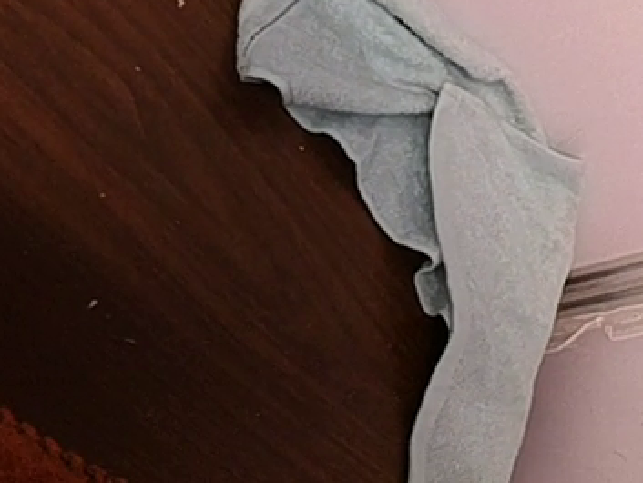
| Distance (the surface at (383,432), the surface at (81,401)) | 172 millimeters |
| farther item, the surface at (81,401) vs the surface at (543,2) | The surface at (543,2) |
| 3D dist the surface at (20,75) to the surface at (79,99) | 30 millimeters |
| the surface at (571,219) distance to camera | 461 millimeters |
